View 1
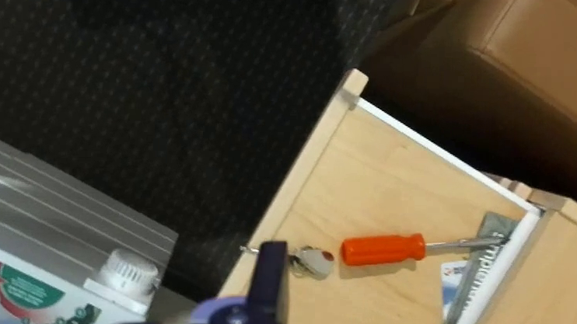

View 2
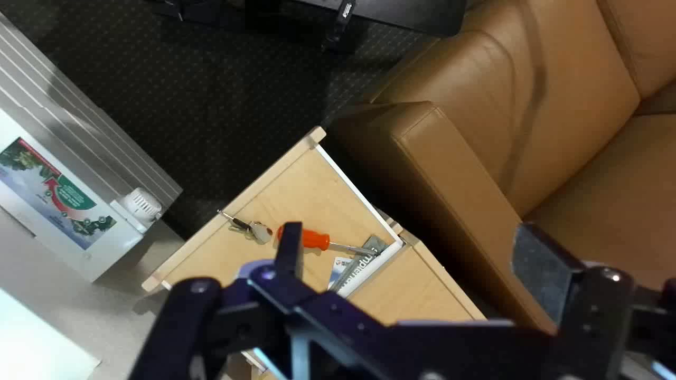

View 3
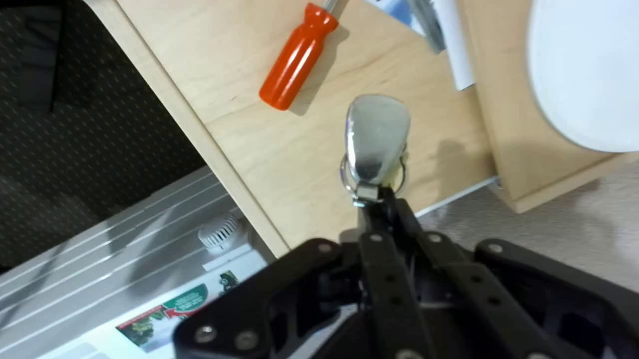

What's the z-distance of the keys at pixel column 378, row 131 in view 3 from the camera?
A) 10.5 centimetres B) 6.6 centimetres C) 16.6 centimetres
C) 16.6 centimetres
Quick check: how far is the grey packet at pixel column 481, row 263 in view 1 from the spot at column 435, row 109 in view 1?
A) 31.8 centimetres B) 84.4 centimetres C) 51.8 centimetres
A) 31.8 centimetres
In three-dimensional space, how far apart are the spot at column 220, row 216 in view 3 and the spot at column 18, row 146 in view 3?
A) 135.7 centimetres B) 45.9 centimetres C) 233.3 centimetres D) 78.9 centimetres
D) 78.9 centimetres
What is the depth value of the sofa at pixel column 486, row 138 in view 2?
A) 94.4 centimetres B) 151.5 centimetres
A) 94.4 centimetres
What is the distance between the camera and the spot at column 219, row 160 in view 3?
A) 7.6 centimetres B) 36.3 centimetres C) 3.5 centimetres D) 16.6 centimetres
B) 36.3 centimetres
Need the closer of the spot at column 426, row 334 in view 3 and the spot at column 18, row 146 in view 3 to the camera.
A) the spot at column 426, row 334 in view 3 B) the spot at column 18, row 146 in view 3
A) the spot at column 426, row 334 in view 3
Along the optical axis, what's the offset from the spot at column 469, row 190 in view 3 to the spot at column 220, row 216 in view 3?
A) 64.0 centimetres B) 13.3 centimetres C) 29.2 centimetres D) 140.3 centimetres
B) 13.3 centimetres
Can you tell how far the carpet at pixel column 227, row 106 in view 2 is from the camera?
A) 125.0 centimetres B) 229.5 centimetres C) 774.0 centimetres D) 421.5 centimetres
A) 125.0 centimetres
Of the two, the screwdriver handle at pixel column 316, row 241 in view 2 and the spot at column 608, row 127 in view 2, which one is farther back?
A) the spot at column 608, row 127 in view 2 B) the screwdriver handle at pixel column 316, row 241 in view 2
A) the spot at column 608, row 127 in view 2
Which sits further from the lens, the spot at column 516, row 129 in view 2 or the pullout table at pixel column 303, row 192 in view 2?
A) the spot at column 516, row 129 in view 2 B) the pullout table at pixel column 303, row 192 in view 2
A) the spot at column 516, row 129 in view 2
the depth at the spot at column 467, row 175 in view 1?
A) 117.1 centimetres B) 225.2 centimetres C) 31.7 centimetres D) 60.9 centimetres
D) 60.9 centimetres
